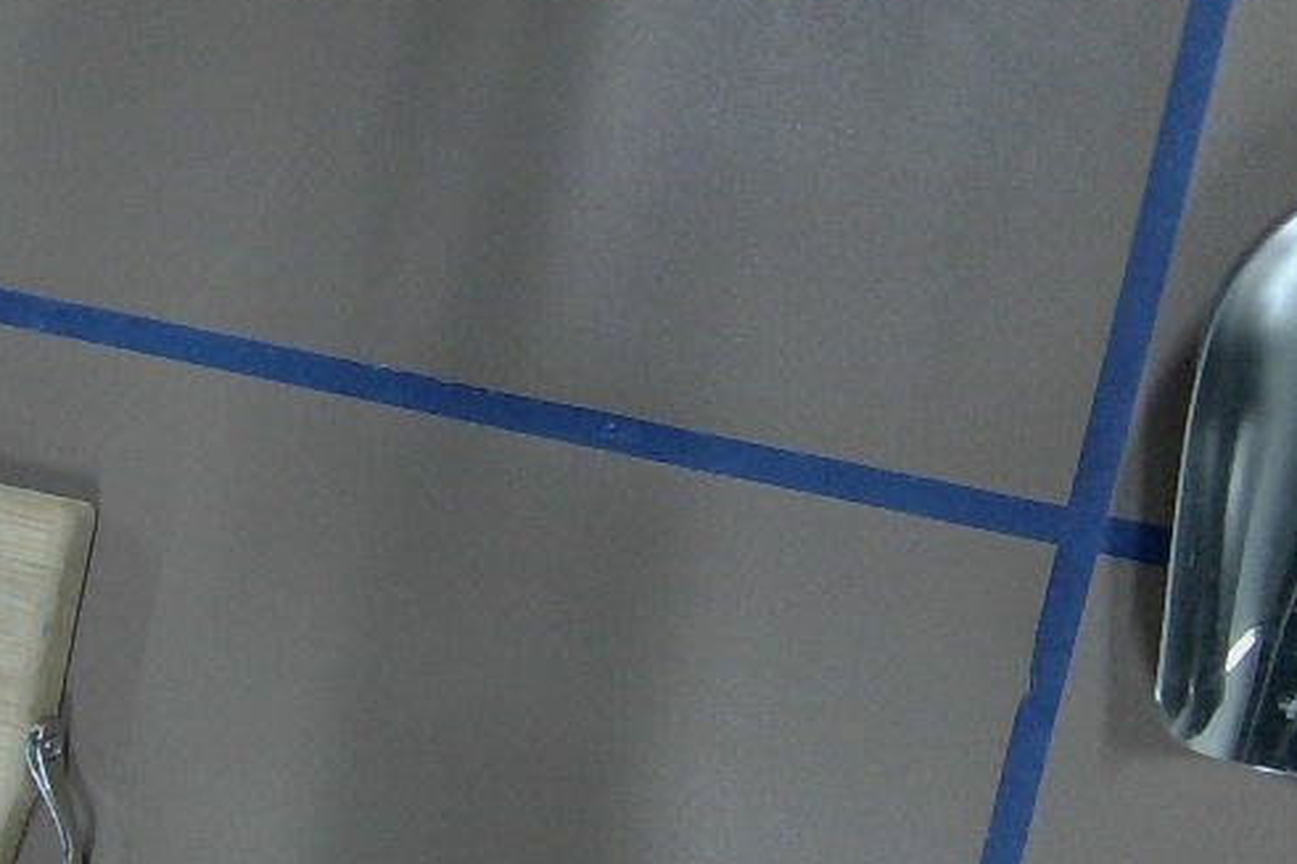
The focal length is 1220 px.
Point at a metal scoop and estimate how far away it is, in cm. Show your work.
Position in the image: (1261, 685)
Endpoints: (1263, 241), (1263, 767)
Size in pixels = 767 - 241 = 526 px
Physical size ~ 12.5 cm
Distance from the camera = focal length * physical size / size in pixels = 1220 * 12.5 / 526 = 29.0 cm
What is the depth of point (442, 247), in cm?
33.0
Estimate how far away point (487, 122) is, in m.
0.328
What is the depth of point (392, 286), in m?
0.333
